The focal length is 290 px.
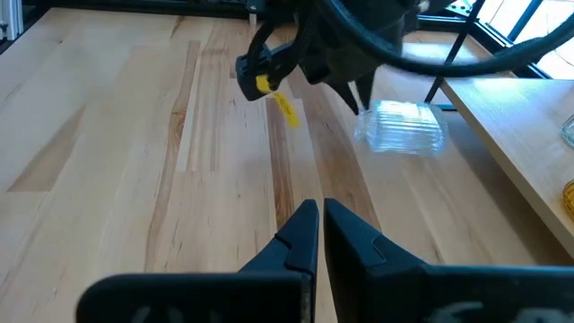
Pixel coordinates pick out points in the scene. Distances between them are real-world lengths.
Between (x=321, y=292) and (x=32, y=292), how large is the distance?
18.9cm

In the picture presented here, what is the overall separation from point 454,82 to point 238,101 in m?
0.254

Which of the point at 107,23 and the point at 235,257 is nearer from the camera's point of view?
the point at 235,257

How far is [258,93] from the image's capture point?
0.782ft

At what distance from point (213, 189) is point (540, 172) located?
284 millimetres

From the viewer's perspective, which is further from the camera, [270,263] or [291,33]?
[291,33]

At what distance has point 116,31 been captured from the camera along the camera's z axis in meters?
0.421

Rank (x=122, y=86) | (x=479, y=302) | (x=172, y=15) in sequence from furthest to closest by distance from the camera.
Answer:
(x=172, y=15) > (x=122, y=86) > (x=479, y=302)

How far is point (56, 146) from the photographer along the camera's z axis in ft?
0.876

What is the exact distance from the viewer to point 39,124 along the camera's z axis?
0.929ft

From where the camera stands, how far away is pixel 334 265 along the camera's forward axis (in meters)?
0.082

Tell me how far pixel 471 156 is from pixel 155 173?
32.6 cm

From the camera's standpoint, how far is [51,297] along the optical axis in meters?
0.185

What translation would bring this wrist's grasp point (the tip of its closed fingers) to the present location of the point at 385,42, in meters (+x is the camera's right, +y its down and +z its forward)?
(0.046, -0.092, 0.070)

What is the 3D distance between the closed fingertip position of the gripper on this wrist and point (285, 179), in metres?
0.163

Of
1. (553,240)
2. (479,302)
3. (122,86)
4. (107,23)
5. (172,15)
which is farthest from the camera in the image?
(172,15)

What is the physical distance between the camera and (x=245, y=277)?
35mm

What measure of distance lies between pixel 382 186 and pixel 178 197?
7.27 inches

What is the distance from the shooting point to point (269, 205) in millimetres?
250

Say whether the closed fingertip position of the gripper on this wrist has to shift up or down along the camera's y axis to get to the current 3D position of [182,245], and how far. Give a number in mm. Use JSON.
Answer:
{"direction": "down", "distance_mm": 44}

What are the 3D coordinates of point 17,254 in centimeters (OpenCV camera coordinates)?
(-19.1, 6.4, 20.0)

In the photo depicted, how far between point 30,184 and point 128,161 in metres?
0.074

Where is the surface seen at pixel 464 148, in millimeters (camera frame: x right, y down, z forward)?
(194, -15, 329)

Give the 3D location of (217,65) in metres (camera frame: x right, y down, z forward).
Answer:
(-0.101, -0.127, 0.388)

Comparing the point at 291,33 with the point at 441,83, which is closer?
the point at 441,83

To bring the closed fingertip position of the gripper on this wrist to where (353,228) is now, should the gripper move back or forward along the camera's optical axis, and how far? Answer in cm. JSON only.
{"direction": "back", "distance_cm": 3.0}

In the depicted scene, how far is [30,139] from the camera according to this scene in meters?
0.269
